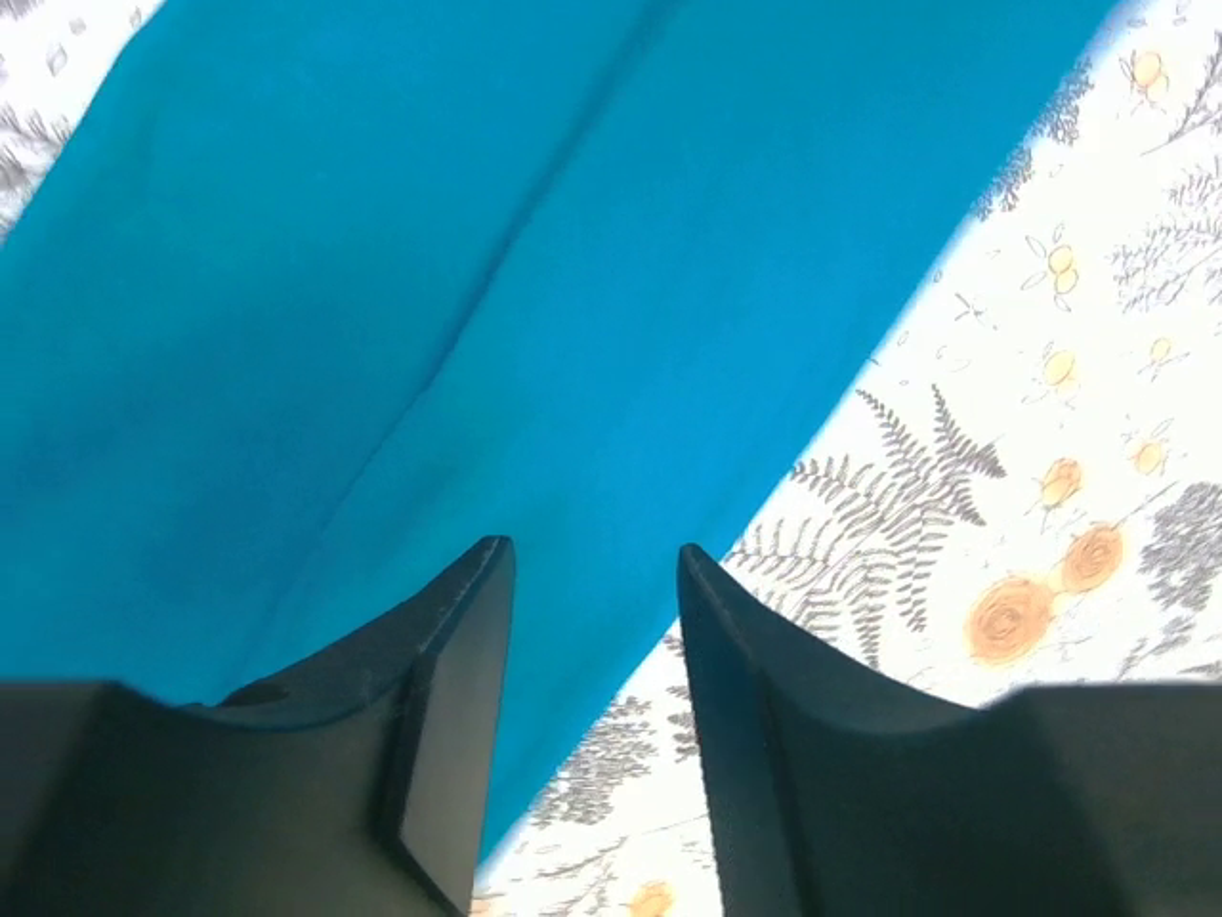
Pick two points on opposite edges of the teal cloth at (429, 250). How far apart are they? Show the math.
Real size ≈ 20.7 cm
Endpoints: (132, 44), (771, 487)
Size in the image = sqrt((771 - 132)^2 + (487 - 44)^2) = 778 px
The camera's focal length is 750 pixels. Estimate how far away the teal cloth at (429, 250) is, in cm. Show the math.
Distance = focal length * real size / size in the image = 750 * 20.7 / 778 = 20.0 cm
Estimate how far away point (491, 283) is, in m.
0.200
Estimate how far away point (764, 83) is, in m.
0.201
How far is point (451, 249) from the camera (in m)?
0.196
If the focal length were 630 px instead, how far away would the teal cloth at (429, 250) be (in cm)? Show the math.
Distance = focal length * real size / size in the image = 630 * 20.7 / 778 = 16.8 cm
